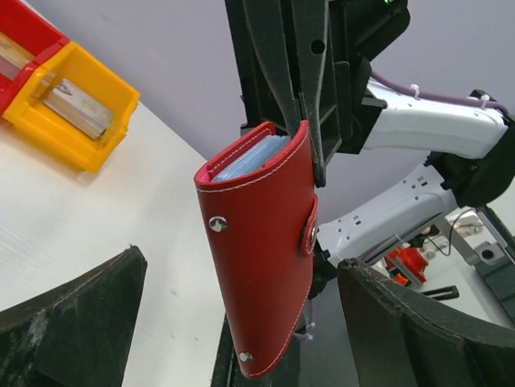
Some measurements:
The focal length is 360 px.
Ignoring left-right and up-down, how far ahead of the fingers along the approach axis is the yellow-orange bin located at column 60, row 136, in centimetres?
The yellow-orange bin located at column 60, row 136 is 28.7 centimetres ahead.
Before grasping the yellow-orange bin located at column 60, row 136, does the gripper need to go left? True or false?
True.
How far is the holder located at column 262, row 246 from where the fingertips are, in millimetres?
Around 15 millimetres, I'd say.
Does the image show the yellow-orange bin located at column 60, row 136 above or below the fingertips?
The yellow-orange bin located at column 60, row 136 appears above the fingertips in the image.
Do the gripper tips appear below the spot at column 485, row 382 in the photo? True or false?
False.
